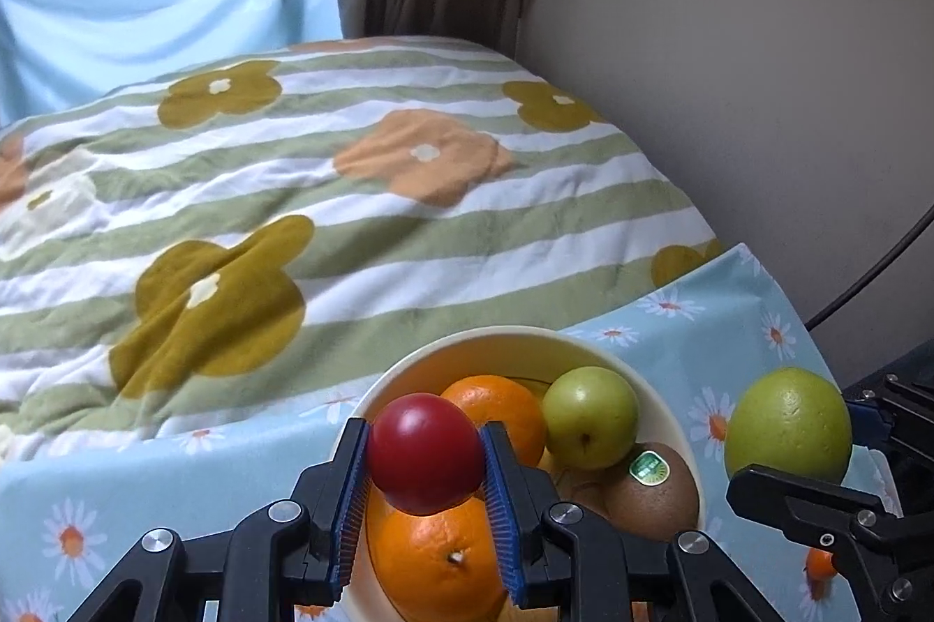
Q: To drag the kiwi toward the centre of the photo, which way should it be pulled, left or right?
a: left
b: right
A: a: left
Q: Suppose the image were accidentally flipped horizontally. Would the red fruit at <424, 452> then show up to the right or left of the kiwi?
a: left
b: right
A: b: right
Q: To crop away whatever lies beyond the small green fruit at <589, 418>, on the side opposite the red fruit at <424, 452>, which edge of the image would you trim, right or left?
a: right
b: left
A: a: right
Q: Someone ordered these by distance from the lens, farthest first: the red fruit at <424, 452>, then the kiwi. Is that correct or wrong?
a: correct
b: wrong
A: b: wrong
